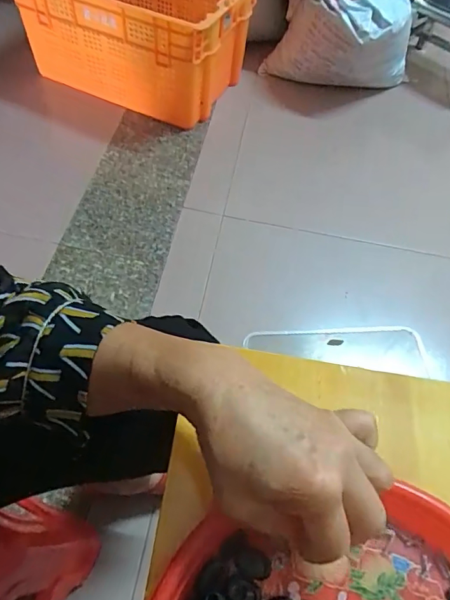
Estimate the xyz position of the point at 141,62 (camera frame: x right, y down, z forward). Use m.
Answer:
(-0.213, -0.607, 1.080)

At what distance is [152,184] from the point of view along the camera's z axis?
113.0 centimetres

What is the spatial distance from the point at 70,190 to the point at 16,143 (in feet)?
0.752

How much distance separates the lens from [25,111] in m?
1.318

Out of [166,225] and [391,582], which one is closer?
[391,582]

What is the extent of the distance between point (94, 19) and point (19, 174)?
0.575 metres

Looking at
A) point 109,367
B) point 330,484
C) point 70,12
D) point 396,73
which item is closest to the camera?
point 330,484

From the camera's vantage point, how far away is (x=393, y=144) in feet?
4.423

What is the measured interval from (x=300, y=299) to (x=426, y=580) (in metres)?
0.900

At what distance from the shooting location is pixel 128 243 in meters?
1.030

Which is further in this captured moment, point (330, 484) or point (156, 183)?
point (156, 183)

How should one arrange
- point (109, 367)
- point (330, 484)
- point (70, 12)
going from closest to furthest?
1. point (330, 484)
2. point (109, 367)
3. point (70, 12)

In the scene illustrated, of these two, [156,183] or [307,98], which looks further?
[307,98]

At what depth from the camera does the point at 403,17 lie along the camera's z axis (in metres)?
1.176

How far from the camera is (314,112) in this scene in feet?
4.624

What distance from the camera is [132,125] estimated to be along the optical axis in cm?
121.8

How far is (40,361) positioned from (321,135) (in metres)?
1.298

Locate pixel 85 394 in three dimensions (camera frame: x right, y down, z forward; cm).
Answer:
(-9.3, 6.1, 30.4)

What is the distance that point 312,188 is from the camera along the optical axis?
1.406 meters

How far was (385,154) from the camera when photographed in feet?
4.406

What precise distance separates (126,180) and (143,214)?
13.6cm

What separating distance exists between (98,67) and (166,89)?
0.213 metres

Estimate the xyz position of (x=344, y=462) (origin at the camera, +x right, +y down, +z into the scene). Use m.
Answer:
(0.061, 0.081, 0.246)
